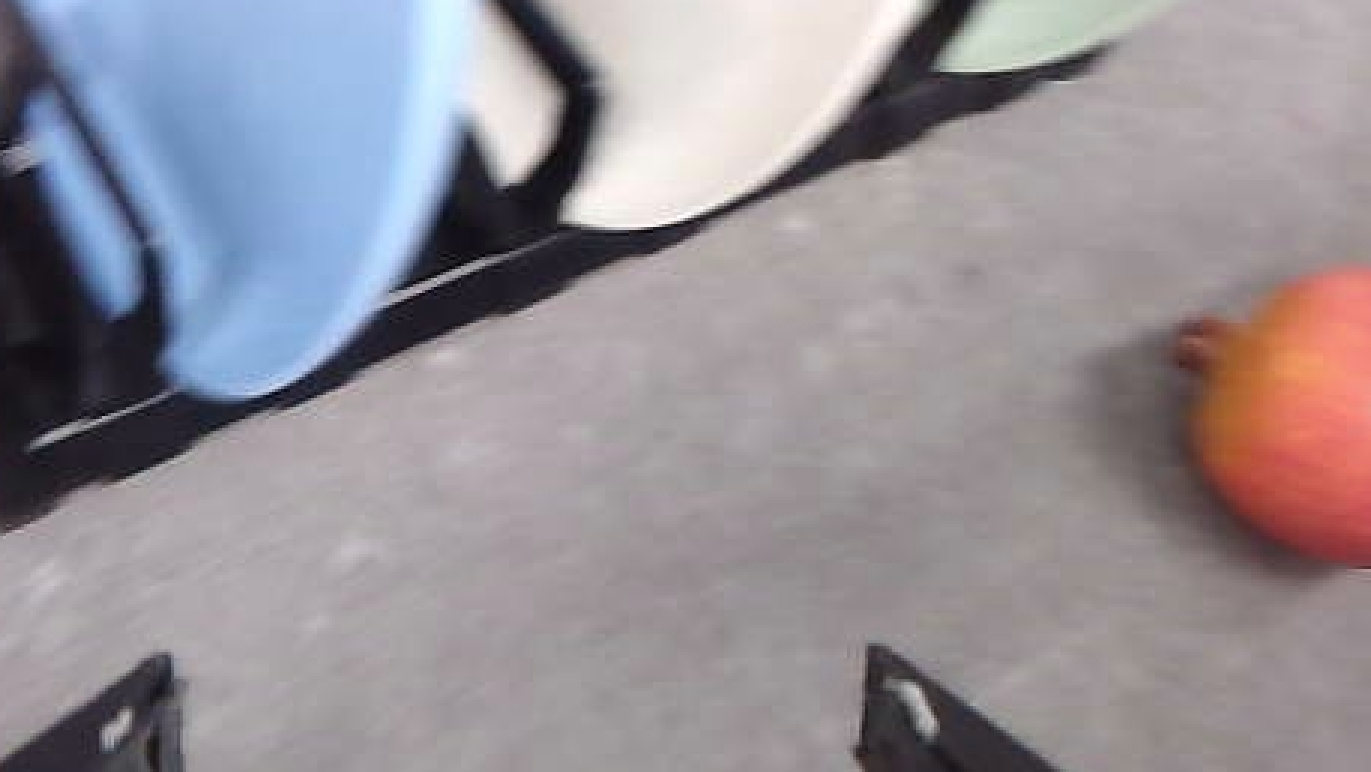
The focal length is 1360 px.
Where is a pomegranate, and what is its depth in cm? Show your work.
Location: (1318, 408)
Opposite edges: (1309, 279), (1309, 555)
Apparent size = 555 − 279 = 276 px
Real size ≈ 7.5 cm
Distance = focal length × real size ÷ apparent size = 1360 × 7.5 ÷ 276 = 37.0 cm
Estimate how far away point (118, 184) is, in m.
0.328
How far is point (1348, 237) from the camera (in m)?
0.468
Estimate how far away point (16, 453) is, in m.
0.340
